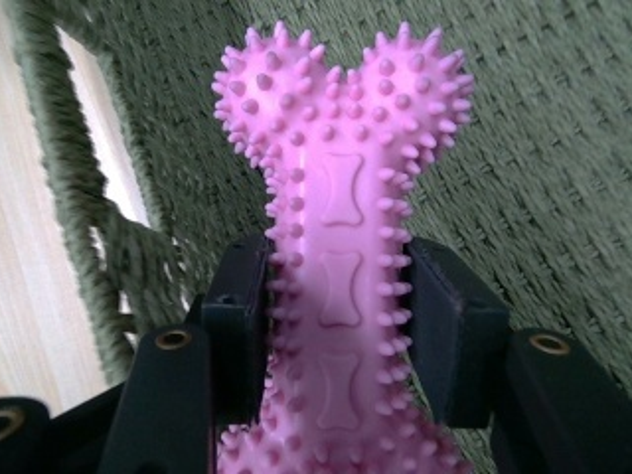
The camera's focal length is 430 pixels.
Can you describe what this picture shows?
A pink, bone-shaped toy covered in small spikes sits between the black jaws of a gripper, with a green woven surface behind it.
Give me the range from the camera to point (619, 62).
19.6 cm
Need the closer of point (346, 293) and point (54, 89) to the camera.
point (346, 293)
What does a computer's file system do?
It organizes how files are stored, named and found on a storage device.
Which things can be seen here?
A pink spiky bone-shaped toy, black gripper jaws, a green woven surface and a pale floor.
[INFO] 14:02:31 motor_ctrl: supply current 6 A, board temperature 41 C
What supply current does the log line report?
The log line reports a supply current of 6 A.
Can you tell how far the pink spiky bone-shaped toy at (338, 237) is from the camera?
7.6 cm
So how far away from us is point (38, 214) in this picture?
25.0 cm
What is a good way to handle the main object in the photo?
Grip it firmly around its narrow middle and lift it straight up so it doesn't twist or slip.
